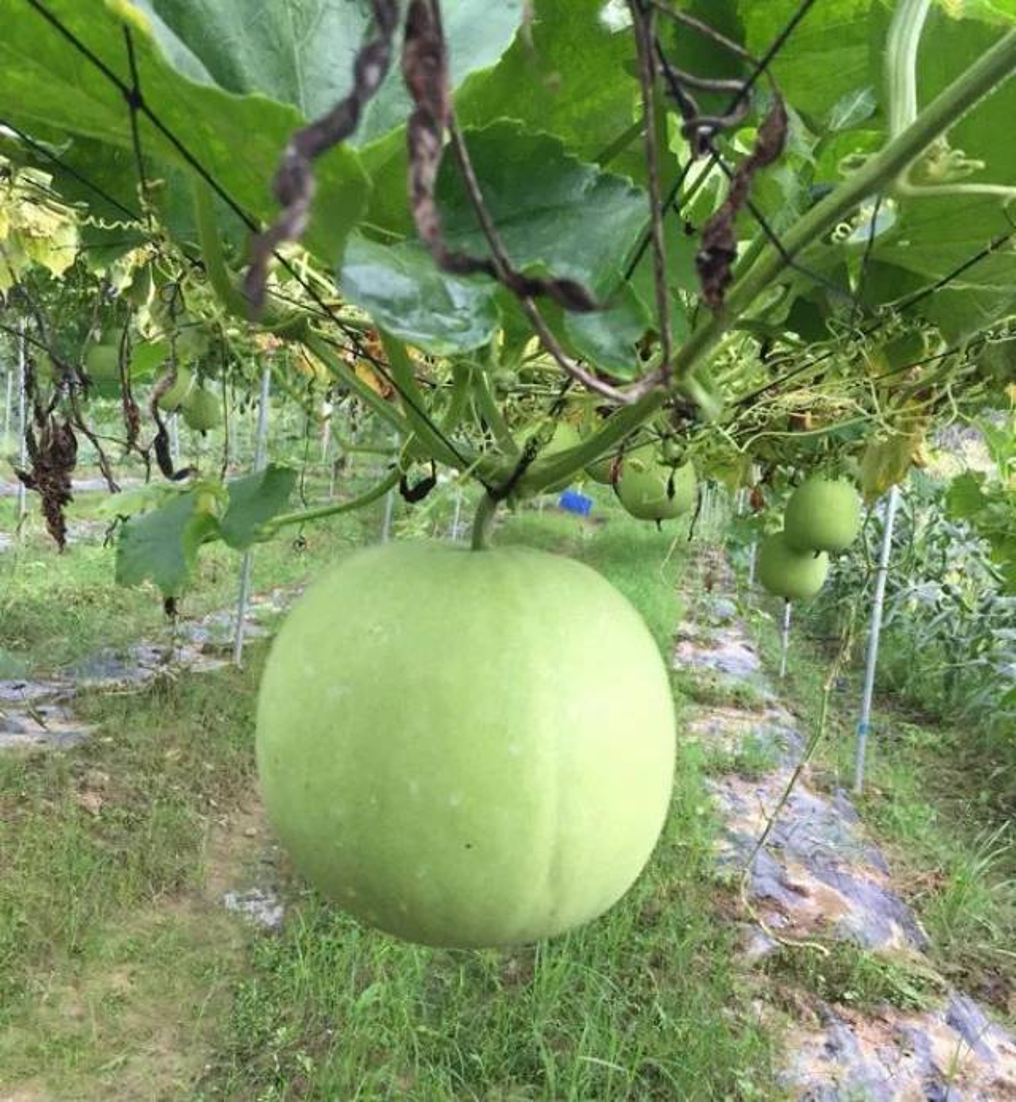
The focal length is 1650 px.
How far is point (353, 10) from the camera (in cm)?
117.4
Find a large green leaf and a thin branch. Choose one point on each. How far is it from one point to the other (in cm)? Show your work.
Large green leaf: at (524, 223), depth: about 105.8 cm
Thin branch: at (505, 267), depth: about 76.1 cm
Difference in the image plane: about 8.0 cm
Depth difference = 105.8 - 76.1 = 29.7 cm
Total distance = sqrt(difference in the image plane^2 + depth difference^2) = sqrt(8.0^2 + 29.7^2) = 30.8 cm
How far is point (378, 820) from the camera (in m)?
1.17
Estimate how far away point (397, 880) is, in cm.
118.3
